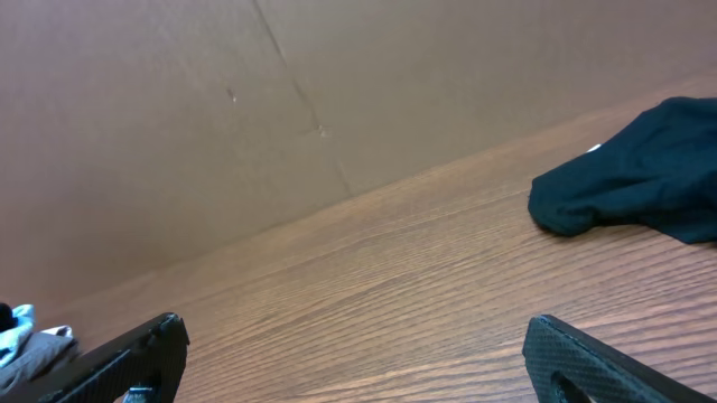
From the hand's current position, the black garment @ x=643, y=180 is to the right.
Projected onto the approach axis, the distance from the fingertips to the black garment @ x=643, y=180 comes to 25.1 cm.
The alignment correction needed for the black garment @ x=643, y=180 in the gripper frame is 27.4 cm right and 5.5 cm down.
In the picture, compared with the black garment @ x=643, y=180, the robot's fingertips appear lower.
